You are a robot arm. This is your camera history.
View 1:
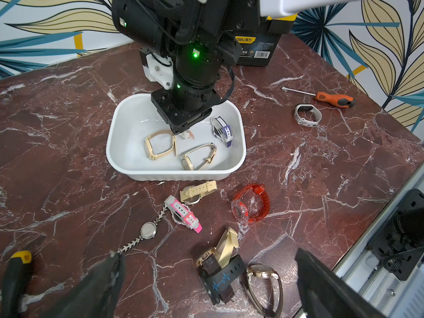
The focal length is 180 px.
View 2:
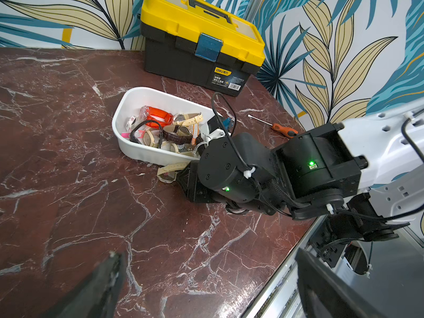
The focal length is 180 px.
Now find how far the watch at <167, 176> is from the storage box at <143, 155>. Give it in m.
0.068
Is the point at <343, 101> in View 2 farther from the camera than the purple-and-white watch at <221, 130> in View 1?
yes
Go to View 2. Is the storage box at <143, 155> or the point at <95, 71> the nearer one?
storage box at <143, 155>
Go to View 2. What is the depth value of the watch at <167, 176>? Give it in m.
0.384
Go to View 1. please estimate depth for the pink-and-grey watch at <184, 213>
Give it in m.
0.299
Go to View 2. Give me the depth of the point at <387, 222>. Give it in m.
0.332
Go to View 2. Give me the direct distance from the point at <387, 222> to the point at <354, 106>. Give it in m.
0.436
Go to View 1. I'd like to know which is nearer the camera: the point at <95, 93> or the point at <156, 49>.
point at <156, 49>
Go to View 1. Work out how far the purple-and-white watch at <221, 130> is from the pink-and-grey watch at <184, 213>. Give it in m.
0.186
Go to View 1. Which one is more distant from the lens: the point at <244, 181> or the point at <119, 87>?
point at <119, 87>
